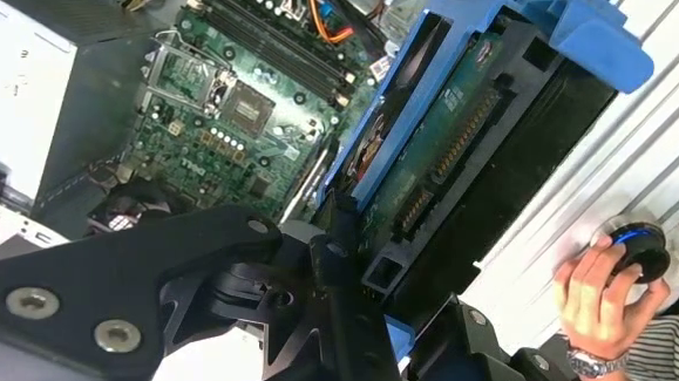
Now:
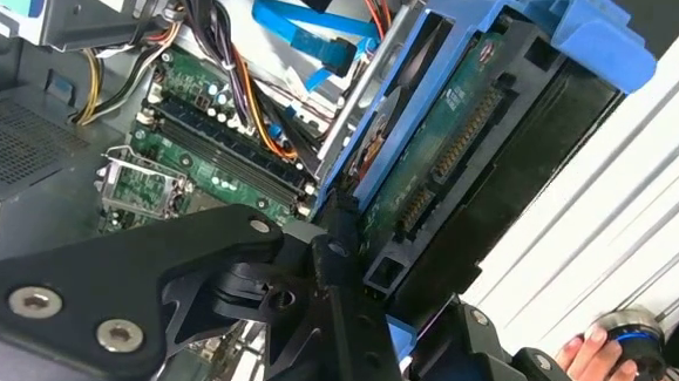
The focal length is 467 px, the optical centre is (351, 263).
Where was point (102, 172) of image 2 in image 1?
[150, 57]
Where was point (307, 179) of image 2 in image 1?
[347, 70]
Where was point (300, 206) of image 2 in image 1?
[340, 97]
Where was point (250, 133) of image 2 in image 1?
[298, 17]
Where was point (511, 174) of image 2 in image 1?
moved
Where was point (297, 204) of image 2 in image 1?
[336, 95]
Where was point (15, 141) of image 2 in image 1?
[77, 8]
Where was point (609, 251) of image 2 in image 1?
[618, 153]
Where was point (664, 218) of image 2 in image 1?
[669, 119]
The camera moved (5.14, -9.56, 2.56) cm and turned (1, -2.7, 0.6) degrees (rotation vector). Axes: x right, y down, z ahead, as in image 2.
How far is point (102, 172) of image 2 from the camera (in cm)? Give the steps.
In image 1: (150, 57)
Lens distortion: small
Corrected for the turn = (150, 57) rotated by (-1, 2.7, -0.6) degrees = (175, 72)
Disparity in y = 72 - 172 = -100 px
Pixels from centre = 72 - 263 = -191 px
Depth = (focal length * move down - pixels from centre * move ahead) / disparity = (467 * (-9.56) - (-191) * 2.56) / (-100) = (-4464.52 - (-488.96)) / (-100) = -3975.56 / (-100) = 39.8 cm
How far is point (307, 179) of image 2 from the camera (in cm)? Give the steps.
In image 1: (347, 70)
Lens distortion: small
Corrected for the turn = (347, 70) rotated by (-1, 2.7, -0.6) degrees = (367, 79)
Disparity in y = 79 - 179 = -100 px
Pixels from centre = 79 - 263 = -184 px
Depth = (focal length * move down - pixels from centre * move ahead) / disparity = (467 * (-9.56) - (-184) * 2.56) / (-100) = (-4464.52 - (-471.04)) / (-100) = -3993.48 / (-100) = 39.9 cm
